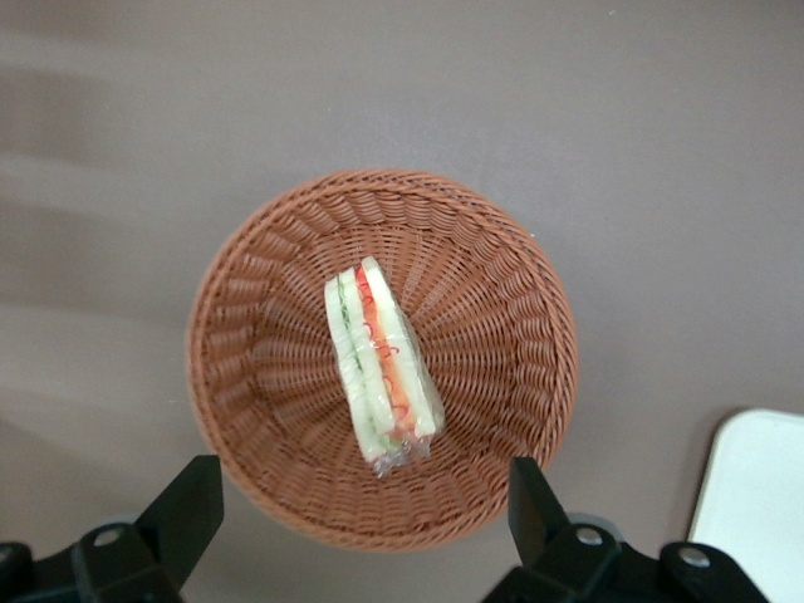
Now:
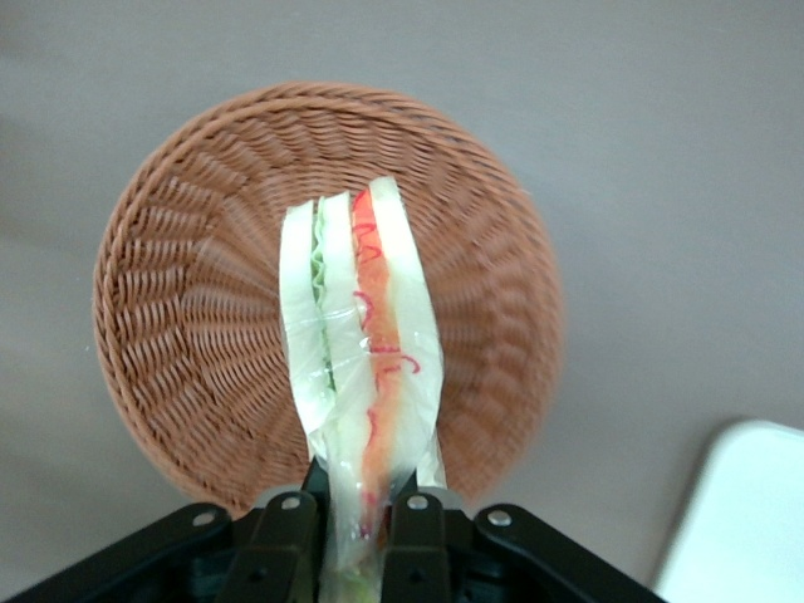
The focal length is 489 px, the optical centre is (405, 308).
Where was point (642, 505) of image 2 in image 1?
[663, 492]
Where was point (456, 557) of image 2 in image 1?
on the gripper
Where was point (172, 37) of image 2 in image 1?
[230, 139]
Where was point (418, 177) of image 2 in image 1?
[444, 233]
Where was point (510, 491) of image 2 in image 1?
hidden
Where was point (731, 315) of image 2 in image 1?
[718, 321]
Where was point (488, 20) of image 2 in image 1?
[486, 101]
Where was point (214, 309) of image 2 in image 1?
[280, 358]
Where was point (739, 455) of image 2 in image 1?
[741, 440]
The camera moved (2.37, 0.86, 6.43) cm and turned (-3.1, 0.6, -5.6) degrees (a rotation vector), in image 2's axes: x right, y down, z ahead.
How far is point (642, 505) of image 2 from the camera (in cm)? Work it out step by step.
In image 1: (663, 492)
Lens distortion: small
Without the rotation = (663, 492) rotated by (3.1, -0.6, 5.6) degrees = (634, 485)
Parallax in y = 485 − 505 = -20 px
Pixels from centre = 485 − 308 = 177 px
Depth = (focal length × move down − pixels from centre × move ahead) ÷ parallax = (489 × 0.86 − 177 × 6.43) ÷ (-20) = (420.54 − 1138.11) ÷ (-20) = -717.57 ÷ (-20) = 35.9 cm
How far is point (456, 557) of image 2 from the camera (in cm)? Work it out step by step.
In image 1: it moves with the camera, so can't triangulate
Depth by eye ≈ 10.6 cm
